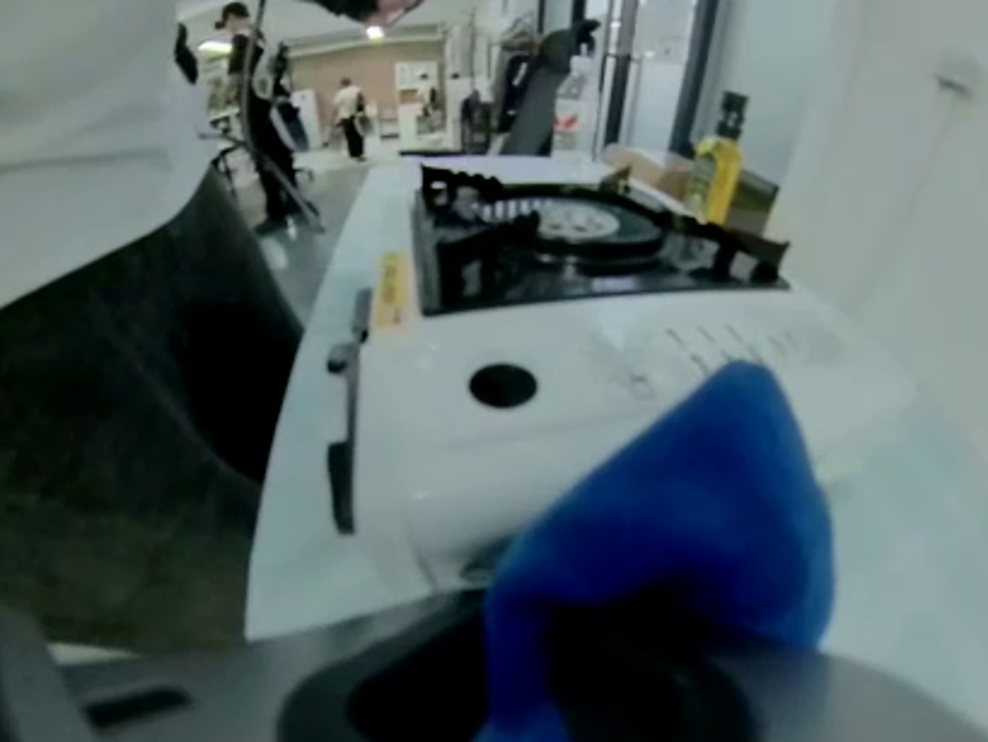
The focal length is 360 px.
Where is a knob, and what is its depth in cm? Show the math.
Position in the image: (501, 383)
Opposite edges: (469, 386), (537, 386)
Apparent size = 537 − 469 = 68 px
Actual size ≈ 2.1 cm
Distance = focal length × actual size / apparent size = 360 × 2.1 / 68 = 11.1 cm
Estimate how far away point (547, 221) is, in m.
0.215
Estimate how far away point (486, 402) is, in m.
0.108
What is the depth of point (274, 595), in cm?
12.8
